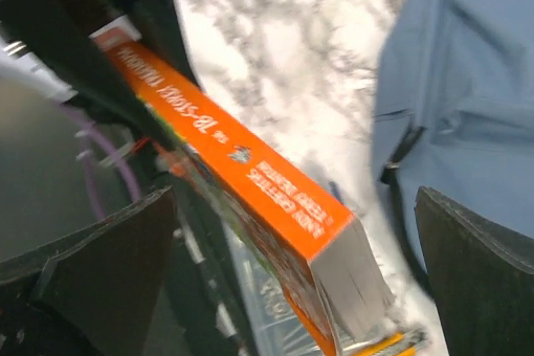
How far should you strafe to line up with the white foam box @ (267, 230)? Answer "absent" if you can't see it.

absent

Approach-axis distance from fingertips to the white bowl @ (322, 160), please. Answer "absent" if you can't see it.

absent

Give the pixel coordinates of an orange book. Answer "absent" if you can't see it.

(244, 165)

